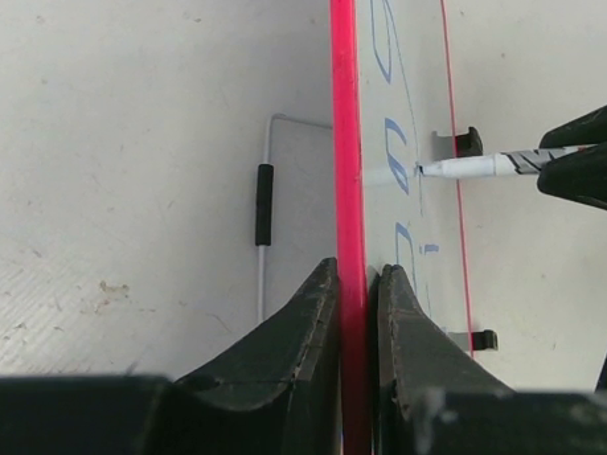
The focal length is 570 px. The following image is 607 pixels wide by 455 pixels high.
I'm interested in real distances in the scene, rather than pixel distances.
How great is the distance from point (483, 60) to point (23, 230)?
37.8 cm

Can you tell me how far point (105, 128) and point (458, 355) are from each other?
310 millimetres

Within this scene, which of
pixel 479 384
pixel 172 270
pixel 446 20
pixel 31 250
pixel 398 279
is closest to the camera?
pixel 479 384

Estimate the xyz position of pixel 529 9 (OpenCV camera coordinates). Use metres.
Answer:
(0.220, -0.213, 0.527)

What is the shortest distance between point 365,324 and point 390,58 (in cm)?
10.0

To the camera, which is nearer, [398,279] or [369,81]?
[398,279]

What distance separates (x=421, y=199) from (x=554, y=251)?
0.307m

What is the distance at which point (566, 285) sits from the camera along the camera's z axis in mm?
469

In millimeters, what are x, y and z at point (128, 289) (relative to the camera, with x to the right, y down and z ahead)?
(-96, 34, 338)

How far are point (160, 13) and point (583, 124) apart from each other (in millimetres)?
284

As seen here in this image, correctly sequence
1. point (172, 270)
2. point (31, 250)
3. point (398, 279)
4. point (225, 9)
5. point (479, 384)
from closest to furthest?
point (479, 384)
point (398, 279)
point (31, 250)
point (172, 270)
point (225, 9)

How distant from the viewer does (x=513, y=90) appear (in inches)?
19.46

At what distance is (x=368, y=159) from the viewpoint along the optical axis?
0.140 meters

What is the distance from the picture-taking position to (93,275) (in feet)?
1.091

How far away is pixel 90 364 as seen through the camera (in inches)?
12.72

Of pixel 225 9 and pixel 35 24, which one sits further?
pixel 225 9

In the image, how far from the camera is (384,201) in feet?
0.506

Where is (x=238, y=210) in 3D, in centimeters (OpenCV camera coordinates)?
(-4.0, -1.1, 37.2)

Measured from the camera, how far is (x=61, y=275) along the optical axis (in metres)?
0.327

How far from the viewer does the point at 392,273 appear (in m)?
0.129

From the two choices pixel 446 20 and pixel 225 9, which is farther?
pixel 446 20

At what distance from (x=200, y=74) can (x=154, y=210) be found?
9.6 cm

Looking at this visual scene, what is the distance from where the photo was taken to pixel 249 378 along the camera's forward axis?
3.09 inches
